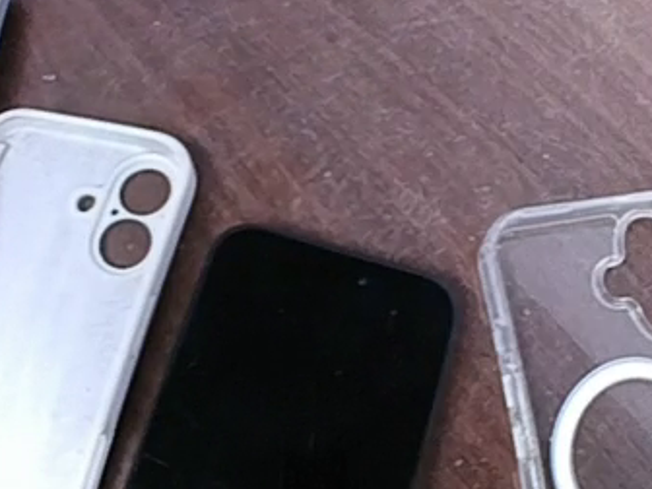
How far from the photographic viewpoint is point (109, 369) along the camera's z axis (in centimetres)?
17.1

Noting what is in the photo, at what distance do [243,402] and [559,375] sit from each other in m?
0.089

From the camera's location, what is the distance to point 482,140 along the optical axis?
20.7 centimetres

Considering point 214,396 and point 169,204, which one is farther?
point 169,204

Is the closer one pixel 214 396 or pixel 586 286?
pixel 214 396

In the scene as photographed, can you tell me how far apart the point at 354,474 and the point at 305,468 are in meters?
0.012

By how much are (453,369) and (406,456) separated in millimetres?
30

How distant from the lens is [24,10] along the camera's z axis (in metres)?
0.222

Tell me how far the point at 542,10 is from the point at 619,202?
8.2 cm

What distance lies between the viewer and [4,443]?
0.162 m

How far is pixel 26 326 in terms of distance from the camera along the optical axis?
0.175m

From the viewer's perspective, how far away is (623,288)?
0.190 m

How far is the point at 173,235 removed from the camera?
185 mm

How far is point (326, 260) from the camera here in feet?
0.588

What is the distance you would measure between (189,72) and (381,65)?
0.064 metres

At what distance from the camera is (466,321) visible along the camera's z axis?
185mm

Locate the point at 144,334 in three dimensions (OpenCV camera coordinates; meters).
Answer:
(-0.050, 0.025, 0.178)

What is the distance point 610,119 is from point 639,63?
0.033 metres

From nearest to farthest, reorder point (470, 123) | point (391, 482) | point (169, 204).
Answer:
point (391, 482) < point (169, 204) < point (470, 123)

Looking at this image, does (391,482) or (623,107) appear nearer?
(391,482)

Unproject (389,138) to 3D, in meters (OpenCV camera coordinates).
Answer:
(0.020, -0.033, 0.206)

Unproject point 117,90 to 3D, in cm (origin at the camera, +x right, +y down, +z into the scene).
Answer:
(-6.9, -5.2, 20.9)

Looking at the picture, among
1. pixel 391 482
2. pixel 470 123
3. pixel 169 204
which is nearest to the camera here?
pixel 391 482
